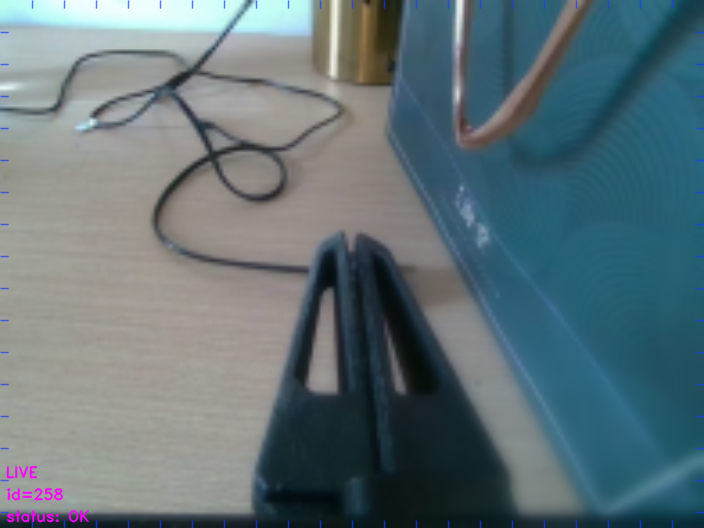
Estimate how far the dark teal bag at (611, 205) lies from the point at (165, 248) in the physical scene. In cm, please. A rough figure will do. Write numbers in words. Twenty-six centimetres.
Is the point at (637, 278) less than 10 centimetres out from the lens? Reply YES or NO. NO.
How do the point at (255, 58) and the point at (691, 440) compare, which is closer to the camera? The point at (691, 440).
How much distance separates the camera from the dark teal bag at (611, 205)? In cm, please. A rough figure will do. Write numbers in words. Eighteen centimetres.
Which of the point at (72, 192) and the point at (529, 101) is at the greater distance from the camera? The point at (72, 192).
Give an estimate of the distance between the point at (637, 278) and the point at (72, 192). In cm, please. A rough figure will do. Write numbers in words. Thirty-six centimetres.
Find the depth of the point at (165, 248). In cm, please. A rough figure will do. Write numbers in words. Thirty-one centimetres.
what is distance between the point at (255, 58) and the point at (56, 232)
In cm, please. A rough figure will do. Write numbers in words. Twenty-nine centimetres.
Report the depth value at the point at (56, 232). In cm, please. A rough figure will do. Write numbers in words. Thirty-one centimetres.
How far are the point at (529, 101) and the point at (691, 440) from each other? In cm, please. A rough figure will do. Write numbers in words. Thirteen centimetres.
